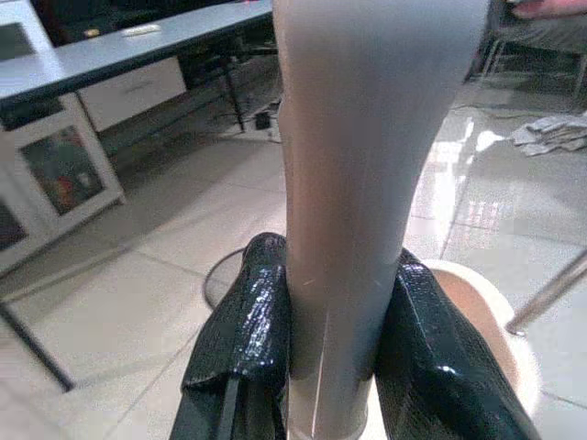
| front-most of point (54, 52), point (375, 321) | point (375, 321) |
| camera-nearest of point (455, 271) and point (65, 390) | point (455, 271) |
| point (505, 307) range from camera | 14.9 in |
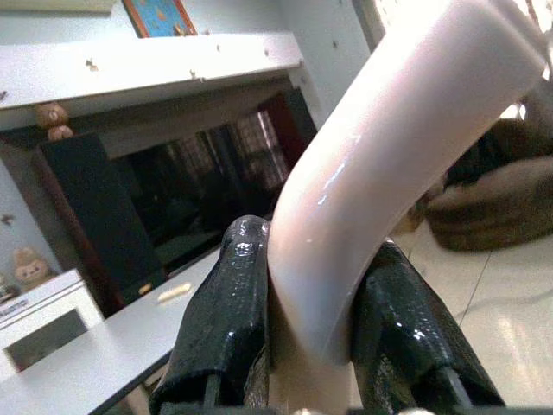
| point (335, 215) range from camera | 2.4 in |
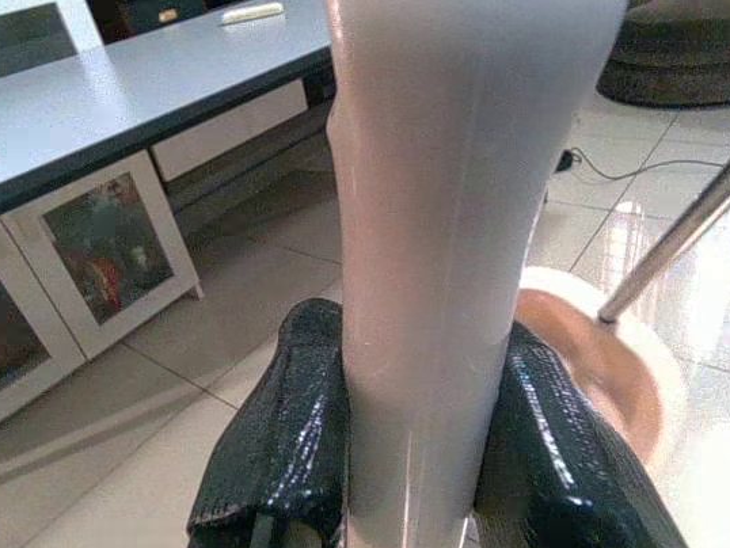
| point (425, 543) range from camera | 3.4 in |
